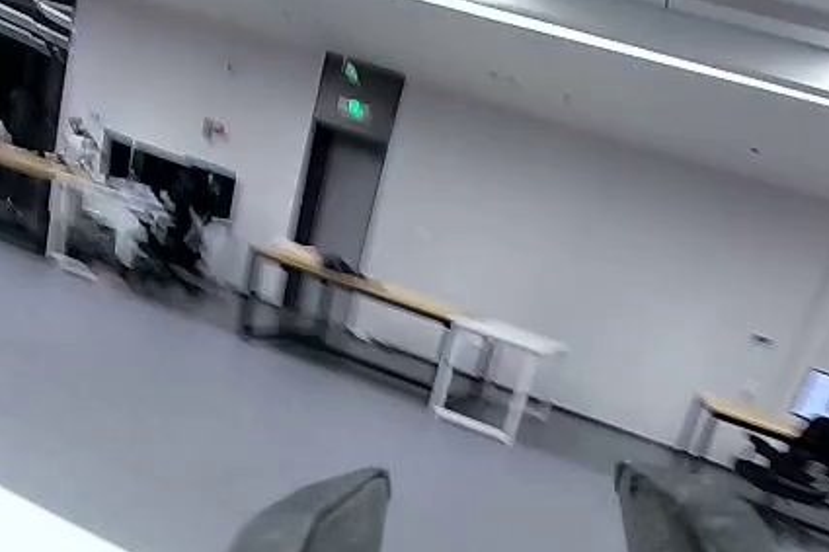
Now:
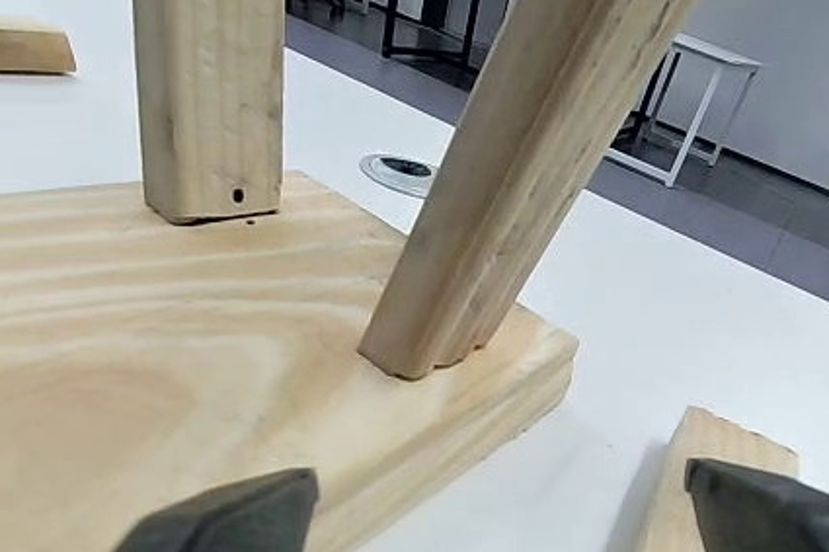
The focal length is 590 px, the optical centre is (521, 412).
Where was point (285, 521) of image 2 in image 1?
on the gripper
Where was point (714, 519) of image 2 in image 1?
on the gripper
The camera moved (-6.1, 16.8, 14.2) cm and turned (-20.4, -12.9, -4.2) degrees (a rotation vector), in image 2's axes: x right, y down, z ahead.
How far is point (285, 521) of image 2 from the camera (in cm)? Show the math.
Same point in image 1: it moves with the camera, so can't triangulate
Depth ~ 8.7 cm
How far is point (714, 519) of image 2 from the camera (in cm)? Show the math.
Same point in image 1: it moves with the camera, so can't triangulate
Depth ~ 9.2 cm
